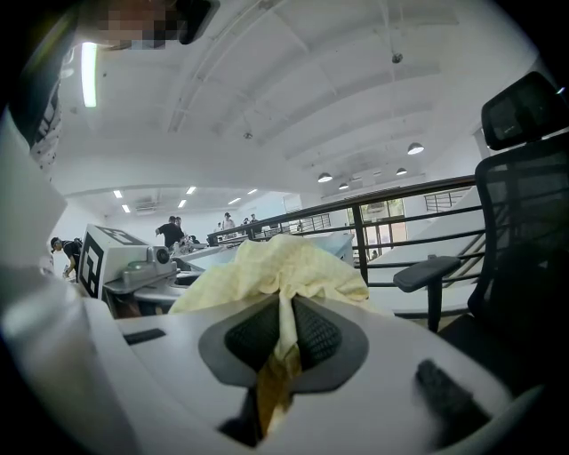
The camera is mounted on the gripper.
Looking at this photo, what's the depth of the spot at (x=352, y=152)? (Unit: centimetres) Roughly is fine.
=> roughly 462cm
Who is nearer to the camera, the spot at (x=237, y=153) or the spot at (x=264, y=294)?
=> the spot at (x=264, y=294)
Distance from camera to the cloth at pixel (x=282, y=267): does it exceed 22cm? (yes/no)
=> no
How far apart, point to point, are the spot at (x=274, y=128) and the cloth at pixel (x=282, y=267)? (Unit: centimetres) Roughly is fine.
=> roughly 426cm
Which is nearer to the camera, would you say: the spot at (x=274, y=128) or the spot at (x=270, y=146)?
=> the spot at (x=274, y=128)
